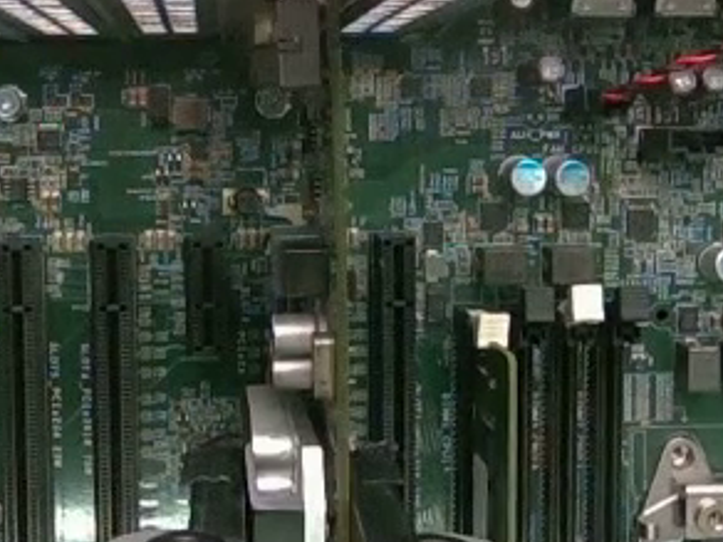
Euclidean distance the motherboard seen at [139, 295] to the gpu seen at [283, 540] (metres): 0.095
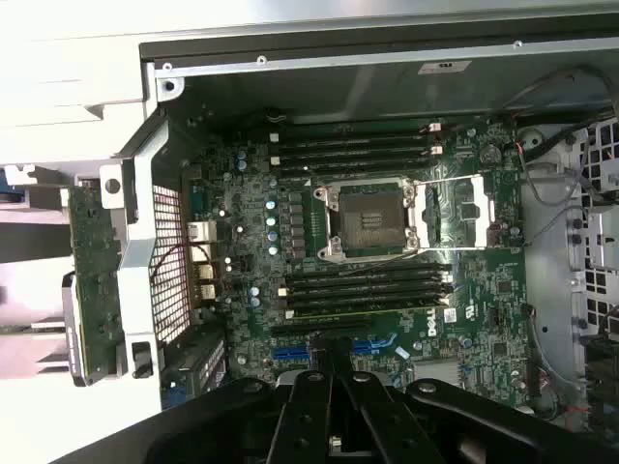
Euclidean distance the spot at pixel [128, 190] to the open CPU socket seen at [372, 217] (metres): 0.211
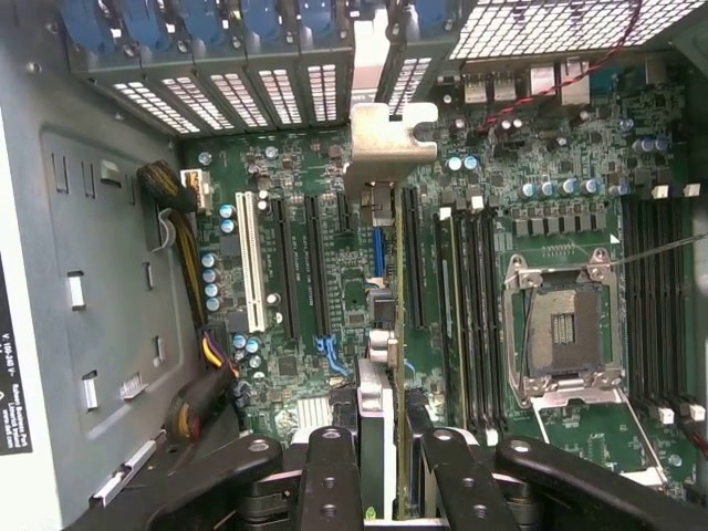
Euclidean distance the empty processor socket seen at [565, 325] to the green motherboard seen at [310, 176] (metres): 0.193
